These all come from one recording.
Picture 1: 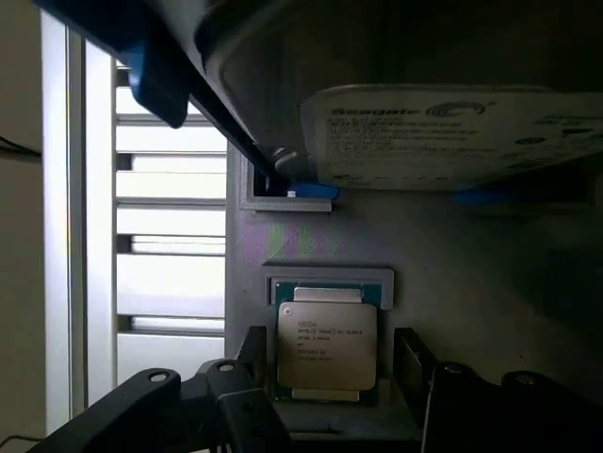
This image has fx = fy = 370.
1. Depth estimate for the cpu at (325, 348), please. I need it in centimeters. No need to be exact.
15
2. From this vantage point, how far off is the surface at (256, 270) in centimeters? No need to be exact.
17
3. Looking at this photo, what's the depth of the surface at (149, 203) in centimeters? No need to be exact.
18
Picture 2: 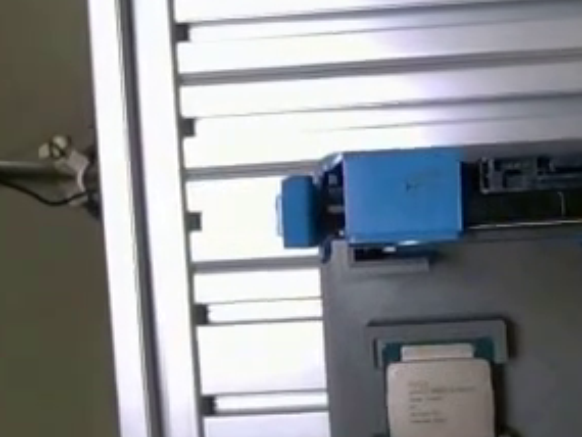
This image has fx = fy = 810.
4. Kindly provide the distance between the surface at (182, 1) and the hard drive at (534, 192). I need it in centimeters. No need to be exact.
22
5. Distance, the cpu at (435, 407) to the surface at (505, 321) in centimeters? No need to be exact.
4
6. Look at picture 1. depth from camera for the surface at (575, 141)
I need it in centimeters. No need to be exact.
7
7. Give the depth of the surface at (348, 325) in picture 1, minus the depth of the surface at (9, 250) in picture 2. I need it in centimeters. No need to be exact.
-110
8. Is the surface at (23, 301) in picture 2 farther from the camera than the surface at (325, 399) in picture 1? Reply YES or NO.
YES
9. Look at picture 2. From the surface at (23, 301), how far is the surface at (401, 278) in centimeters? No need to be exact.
103
